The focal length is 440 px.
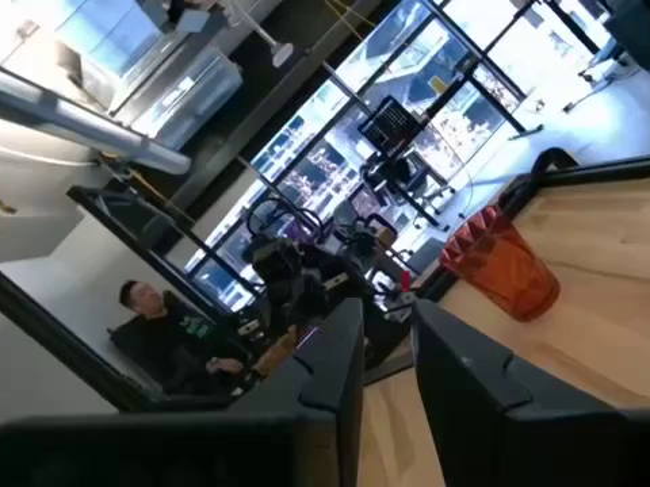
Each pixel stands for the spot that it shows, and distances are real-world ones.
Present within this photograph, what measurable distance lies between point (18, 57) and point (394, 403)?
127.13 inches

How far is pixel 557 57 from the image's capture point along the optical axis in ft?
14.09

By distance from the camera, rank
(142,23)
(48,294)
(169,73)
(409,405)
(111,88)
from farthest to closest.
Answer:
(48,294) > (169,73) > (111,88) > (142,23) > (409,405)

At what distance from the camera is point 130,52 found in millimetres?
2994

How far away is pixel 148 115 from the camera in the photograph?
4005 mm

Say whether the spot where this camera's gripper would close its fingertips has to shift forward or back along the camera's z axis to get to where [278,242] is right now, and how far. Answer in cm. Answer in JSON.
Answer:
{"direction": "forward", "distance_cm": 50.6}

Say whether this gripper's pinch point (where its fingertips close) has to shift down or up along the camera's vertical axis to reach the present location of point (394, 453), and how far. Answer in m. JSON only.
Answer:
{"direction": "down", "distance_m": 0.224}

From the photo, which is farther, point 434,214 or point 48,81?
point 434,214

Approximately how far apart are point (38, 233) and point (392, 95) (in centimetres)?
378.8

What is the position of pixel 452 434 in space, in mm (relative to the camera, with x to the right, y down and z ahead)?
(24, 35, 79)

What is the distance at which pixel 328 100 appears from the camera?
447.3cm

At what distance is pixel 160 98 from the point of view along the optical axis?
3764 mm

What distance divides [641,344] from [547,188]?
0.43 m

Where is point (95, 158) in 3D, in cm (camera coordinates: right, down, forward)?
(-230.9, -85.7, 459.9)

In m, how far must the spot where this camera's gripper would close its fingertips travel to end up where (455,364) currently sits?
0.03

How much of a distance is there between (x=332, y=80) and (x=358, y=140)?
2.106 ft

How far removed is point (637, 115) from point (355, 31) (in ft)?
8.82

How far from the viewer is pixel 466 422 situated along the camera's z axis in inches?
2.87

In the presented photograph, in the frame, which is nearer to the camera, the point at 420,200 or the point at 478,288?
the point at 478,288

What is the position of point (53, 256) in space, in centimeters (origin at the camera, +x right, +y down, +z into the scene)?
(-274.7, 13.0, 465.0)

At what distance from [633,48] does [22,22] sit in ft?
13.42

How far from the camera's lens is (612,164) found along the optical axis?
1.788 ft

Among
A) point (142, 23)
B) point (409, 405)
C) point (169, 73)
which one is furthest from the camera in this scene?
point (169, 73)

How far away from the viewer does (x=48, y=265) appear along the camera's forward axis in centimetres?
457.8

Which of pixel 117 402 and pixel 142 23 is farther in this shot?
pixel 142 23

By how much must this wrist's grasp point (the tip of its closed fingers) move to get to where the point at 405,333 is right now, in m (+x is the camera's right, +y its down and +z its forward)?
(0.119, 0.134, 0.629)

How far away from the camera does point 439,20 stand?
429.8cm
